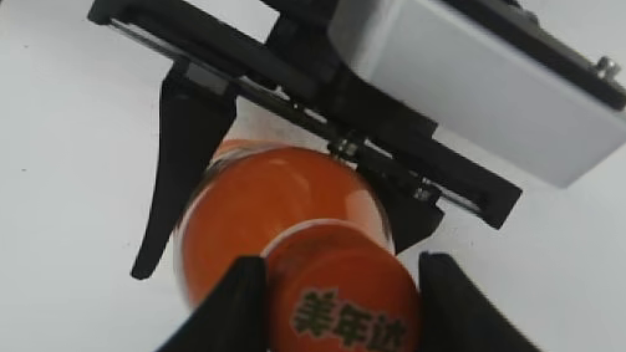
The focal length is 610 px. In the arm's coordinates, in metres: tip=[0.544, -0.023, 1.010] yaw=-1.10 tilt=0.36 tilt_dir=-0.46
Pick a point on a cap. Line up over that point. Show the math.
Cap: pixel (346, 330)
Spot straight below the gripper: (345, 304)
Offset right in the picture: about -0.004 m
Offset up in the picture: about 0.001 m
Picture right, in the arm's axes = (cos(yaw), sin(yaw)) = (cos(-1.10), sin(-1.10)) = (0.454, -0.891)
Picture up, in the arm's axes = (-sin(yaw), cos(yaw)) = (0.891, 0.454)
Move = offset right * picture right + offset up * picture up = -0.004 * (0.454, -0.891) + 0.001 * (0.891, 0.454) = (-0.001, 0.004) m
Goal = tip + move = (0.544, -0.023) + (-0.001, 0.004) = (0.543, -0.019) m
Distance to move = sqrt((-0.001)^2 + 0.004^2) = 0.004 m
Lined up before the move (within 0.02 m)? 0.004 < 0.02, so yes
